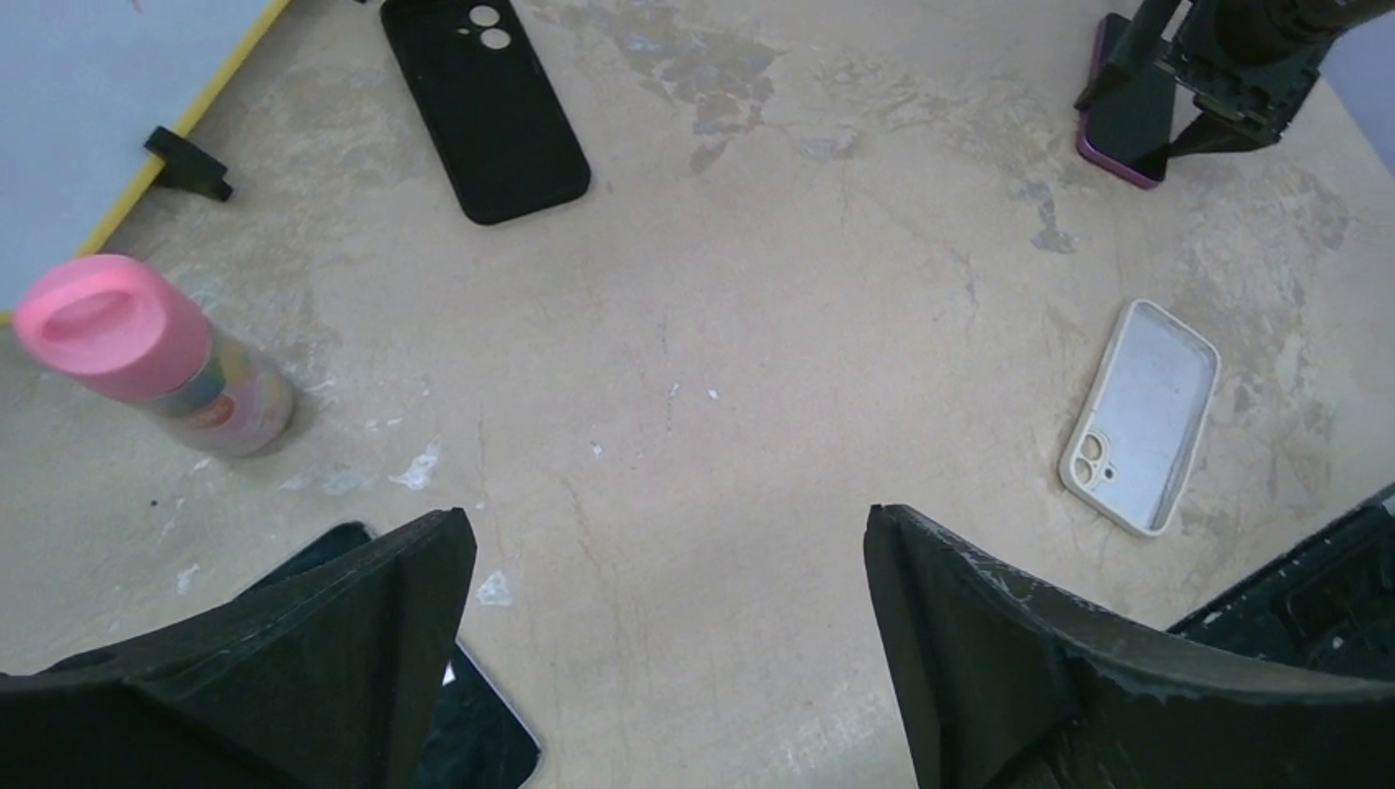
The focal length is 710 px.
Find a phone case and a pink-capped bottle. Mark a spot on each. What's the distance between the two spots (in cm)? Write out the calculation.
Phone case: pixel (1130, 451), depth ~ 44.0 cm
Pink-capped bottle: pixel (109, 324), depth ~ 21.7 cm
Offset across the image ~ 45.5 cm
Depth offset = 44.0 - 21.7 = 22.3 cm
Straight-line distance = sqrt(offset across the image**2 + depth offset**2) = sqrt(45.5**2 + 22.3**2) = 50.7 cm
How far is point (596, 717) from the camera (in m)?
0.333
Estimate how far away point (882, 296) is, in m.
0.433
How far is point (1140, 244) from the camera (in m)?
0.494
